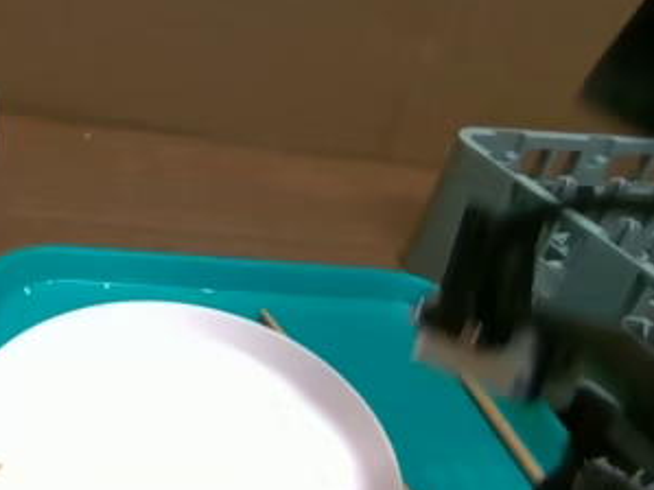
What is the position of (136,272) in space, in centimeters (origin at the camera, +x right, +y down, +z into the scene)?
(-11.1, 1.6, 40.3)

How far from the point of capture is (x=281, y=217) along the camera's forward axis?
531 mm

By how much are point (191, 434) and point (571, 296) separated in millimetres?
227

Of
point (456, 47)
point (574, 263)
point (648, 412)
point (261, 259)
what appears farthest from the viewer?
point (456, 47)

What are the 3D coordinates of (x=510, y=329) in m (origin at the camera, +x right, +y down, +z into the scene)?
(0.049, 0.023, 0.199)

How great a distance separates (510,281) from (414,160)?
1.647ft

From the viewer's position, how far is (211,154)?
591mm

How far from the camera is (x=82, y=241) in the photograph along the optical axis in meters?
0.430

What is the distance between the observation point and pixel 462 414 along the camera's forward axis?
394mm

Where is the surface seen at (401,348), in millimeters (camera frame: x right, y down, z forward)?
(42, 61, 429)

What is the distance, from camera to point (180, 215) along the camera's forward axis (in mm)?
492

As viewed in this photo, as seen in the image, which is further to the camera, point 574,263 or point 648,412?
point 574,263

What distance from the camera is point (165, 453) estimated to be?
30.4cm

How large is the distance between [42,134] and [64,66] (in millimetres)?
60

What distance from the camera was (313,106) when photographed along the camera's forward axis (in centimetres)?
63.3

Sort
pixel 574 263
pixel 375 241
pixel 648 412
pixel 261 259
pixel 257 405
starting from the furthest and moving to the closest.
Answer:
pixel 375 241 > pixel 261 259 > pixel 574 263 > pixel 257 405 > pixel 648 412

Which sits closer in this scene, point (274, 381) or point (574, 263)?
point (274, 381)

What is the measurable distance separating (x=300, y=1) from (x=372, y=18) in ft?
0.216

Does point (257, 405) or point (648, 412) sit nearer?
point (648, 412)

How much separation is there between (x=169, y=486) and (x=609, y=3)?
58.2 cm

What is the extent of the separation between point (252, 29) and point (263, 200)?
14.7 cm

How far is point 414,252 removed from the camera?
52.3cm

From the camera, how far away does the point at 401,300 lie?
471 millimetres
